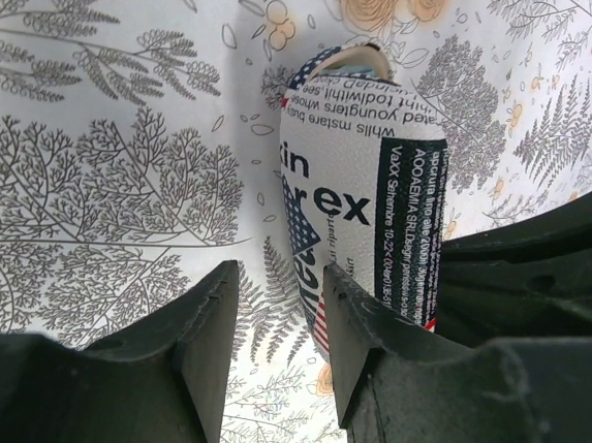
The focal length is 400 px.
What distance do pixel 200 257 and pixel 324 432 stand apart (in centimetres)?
20.6

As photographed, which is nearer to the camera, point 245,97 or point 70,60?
point 70,60

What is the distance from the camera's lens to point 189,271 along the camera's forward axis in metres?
0.17

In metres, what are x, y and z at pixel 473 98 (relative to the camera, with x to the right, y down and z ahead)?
(0.112, -0.078, 0.255)

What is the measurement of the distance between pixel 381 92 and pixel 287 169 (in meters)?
0.05

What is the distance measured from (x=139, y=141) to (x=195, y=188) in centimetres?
2.9

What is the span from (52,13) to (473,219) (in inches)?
11.83

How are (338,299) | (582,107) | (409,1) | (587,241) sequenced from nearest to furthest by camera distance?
1. (338,299)
2. (587,241)
3. (409,1)
4. (582,107)

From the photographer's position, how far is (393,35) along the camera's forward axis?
0.19m

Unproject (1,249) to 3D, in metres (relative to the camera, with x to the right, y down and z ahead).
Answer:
(-0.096, 0.009, 0.127)

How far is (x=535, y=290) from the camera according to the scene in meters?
0.13

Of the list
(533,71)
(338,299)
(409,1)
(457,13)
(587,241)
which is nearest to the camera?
(338,299)

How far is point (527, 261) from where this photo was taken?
0.493ft

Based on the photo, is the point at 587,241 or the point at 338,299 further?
the point at 587,241

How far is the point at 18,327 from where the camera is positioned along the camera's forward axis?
0.14 meters

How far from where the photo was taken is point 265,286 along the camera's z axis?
0.21 m

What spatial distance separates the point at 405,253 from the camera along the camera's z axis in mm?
131

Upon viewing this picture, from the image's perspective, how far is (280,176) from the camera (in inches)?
7.29

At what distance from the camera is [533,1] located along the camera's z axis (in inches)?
10.01

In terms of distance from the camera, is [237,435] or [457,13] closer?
[457,13]

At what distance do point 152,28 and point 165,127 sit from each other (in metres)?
0.03

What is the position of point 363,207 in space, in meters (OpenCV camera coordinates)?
(0.021, -0.005, 0.127)

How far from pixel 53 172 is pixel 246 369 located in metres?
0.15
